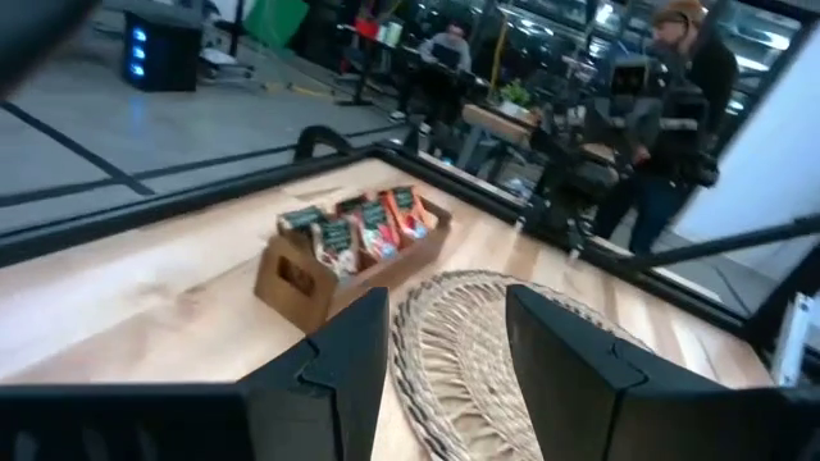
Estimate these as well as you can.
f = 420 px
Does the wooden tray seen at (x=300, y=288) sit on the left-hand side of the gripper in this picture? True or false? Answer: true
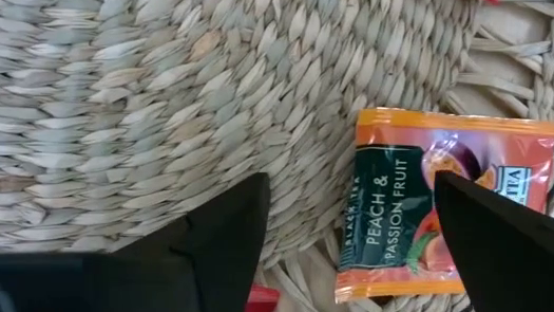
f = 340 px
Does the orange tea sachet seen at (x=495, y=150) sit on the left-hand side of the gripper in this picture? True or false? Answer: false
